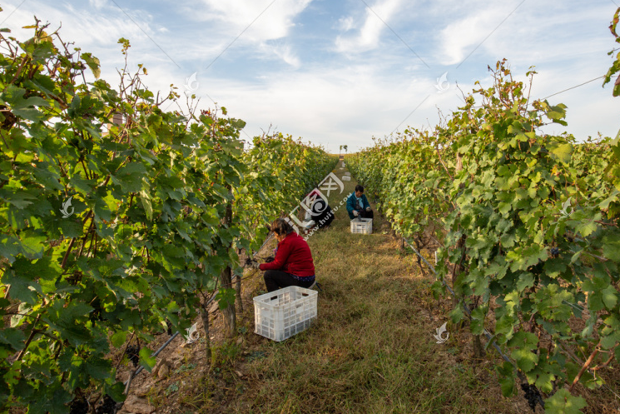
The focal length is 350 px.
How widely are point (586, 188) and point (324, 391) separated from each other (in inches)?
91.9

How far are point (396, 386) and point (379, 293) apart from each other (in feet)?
5.97

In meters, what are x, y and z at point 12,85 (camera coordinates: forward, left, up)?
(1.16, 0.97, 0.40)

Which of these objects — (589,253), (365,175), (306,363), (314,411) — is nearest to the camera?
(589,253)

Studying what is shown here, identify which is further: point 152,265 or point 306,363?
point 306,363

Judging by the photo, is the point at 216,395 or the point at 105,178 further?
the point at 216,395

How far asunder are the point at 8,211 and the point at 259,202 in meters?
3.54

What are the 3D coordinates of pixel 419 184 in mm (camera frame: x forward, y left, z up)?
(5327, -1708, 347)

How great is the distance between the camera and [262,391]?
279 centimetres

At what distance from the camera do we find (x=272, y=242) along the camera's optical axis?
25.2 feet

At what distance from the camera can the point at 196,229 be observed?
9.03 ft

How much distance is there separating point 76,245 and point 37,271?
0.53m

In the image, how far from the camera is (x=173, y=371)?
320cm

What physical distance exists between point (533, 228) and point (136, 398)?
3.18 meters

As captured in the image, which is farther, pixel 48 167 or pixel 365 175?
pixel 365 175

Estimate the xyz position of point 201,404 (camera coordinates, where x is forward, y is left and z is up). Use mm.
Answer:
(2755, 849, -1556)

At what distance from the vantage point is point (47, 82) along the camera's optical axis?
1326 mm

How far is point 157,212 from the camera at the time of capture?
208 centimetres

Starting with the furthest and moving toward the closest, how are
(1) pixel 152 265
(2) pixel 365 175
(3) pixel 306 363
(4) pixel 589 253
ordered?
1. (2) pixel 365 175
2. (3) pixel 306 363
3. (1) pixel 152 265
4. (4) pixel 589 253

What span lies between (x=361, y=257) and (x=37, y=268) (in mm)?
5257

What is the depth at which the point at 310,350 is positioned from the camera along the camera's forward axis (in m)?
3.36

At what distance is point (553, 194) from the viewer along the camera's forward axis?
2.28 meters

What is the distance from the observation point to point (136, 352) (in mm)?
2198
